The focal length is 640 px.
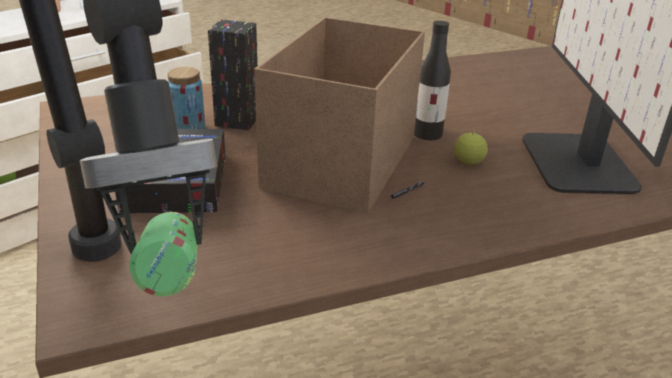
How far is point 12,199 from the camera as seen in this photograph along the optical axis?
6.549 feet

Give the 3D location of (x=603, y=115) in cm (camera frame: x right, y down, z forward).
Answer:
(47.8, -13.2, 115.3)

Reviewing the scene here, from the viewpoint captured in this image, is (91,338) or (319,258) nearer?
(91,338)

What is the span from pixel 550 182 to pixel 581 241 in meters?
0.153

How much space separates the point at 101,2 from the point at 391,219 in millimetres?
593

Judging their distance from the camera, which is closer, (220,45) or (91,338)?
(91,338)

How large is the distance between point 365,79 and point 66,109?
2.006 ft

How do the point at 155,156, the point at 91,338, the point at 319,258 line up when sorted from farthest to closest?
the point at 319,258 > the point at 91,338 > the point at 155,156

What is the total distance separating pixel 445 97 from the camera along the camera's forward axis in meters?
1.260

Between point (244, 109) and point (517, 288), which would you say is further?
point (517, 288)

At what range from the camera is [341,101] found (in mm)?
980

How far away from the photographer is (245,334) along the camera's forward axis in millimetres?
1810

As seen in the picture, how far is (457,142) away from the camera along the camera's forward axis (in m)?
1.203

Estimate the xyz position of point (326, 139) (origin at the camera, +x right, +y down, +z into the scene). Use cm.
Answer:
(-1.5, -7.9, 102.3)

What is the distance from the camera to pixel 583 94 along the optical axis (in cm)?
152.5

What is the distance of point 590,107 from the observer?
1.196 meters

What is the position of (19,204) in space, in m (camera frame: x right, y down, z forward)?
(-0.991, 0.048, 2.021)

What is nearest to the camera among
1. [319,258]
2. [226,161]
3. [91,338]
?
[91,338]

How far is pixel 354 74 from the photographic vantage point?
1.280 meters

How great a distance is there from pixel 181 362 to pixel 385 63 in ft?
3.239

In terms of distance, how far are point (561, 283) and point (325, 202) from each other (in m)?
1.241

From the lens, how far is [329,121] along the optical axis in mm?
1005

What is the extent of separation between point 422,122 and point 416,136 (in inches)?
1.43
